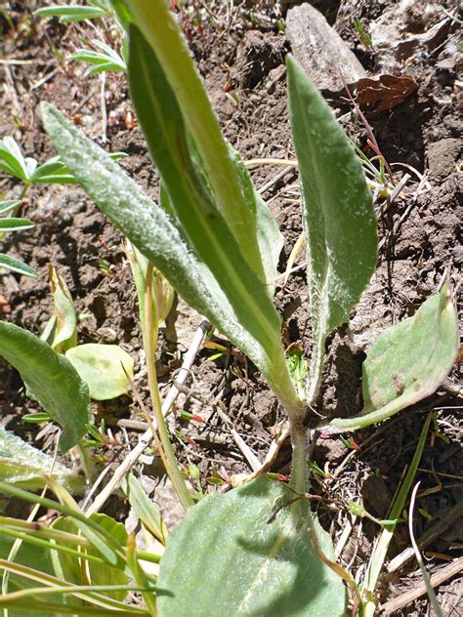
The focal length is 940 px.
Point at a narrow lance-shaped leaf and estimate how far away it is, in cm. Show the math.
Position in the image: (330, 215)
Edges: (289, 57), (315, 396)
Size in pixels = √((315 - 289)² + (396 - 57)²) = 340 px
Real size ≈ 9.3 cm
Distance = focal length · real size / size in pixels = 940 · 9.3 / 340 = 25.7 cm
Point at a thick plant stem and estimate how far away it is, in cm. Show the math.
Position in the image: (155, 396)
Edges: (147, 266), (185, 508)
Size in pixels = √((185 - 147)² + (508 - 266)²) = 245 px
Real size ≈ 8.0 cm
Distance = focal length · real size / size in pixels = 940 · 8.0 / 245 = 30.7 cm
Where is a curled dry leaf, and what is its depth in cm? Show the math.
Position in the image: (384, 92)
Edges: (356, 99), (417, 84)
Size in pixels = √((417 - 356)² + (99 - 84)²) = 63 px
Real size ≈ 2.3 cm
Distance = focal length · real size / size in pixels = 940 · 2.3 / 63 = 34.3 cm
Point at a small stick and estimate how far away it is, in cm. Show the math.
Position in the image: (148, 432)
Edges: (90, 514), (209, 323)
Size in pixels = √((209 - 90)² + (514 - 323)²) = 225 px
Real size ≈ 7.9 cm
Distance = focal length · real size / size in pixels = 940 · 7.9 / 225 = 33.0 cm
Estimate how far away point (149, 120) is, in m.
0.237
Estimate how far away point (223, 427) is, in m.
0.332
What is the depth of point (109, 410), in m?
0.357
